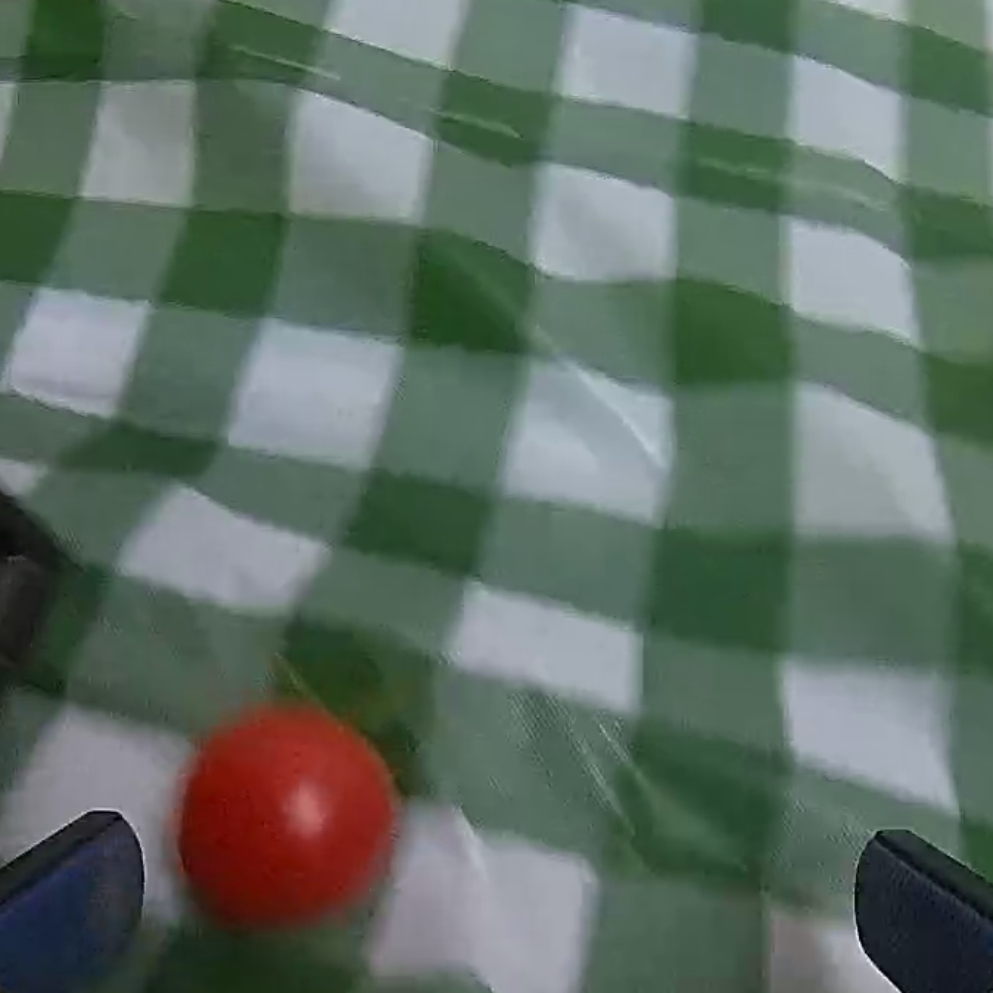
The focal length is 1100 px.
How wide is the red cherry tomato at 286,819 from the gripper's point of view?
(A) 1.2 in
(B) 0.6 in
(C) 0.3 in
A
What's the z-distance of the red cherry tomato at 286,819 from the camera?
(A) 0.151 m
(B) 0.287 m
A
